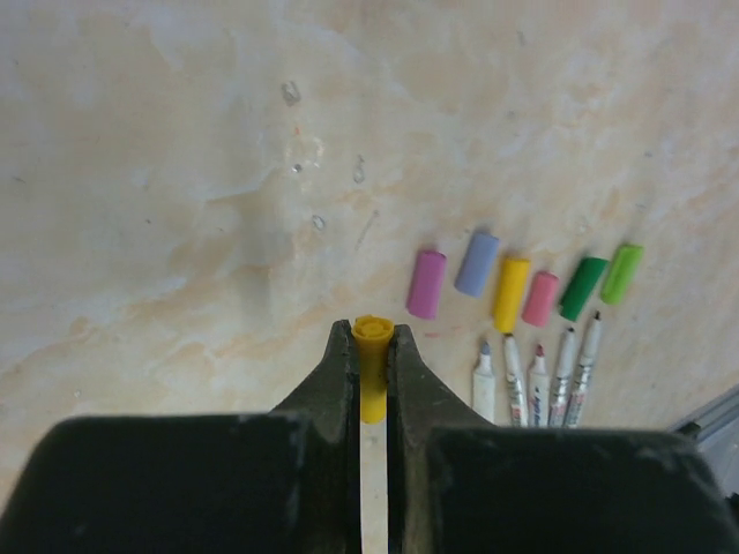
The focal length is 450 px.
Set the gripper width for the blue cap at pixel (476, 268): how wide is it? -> From the image, the width of the blue cap at pixel (476, 268) is estimated at 1.4 cm.
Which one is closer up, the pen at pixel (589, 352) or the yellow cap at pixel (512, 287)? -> For the pen at pixel (589, 352) versus the yellow cap at pixel (512, 287), closer to the camera is the yellow cap.
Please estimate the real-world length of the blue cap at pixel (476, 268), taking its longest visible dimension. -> The real-world length of the blue cap at pixel (476, 268) comes to approximately 3.1 cm.
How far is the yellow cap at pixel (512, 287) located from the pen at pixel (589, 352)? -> The direct distance between the yellow cap at pixel (512, 287) and the pen at pixel (589, 352) works out to 12.1 cm.
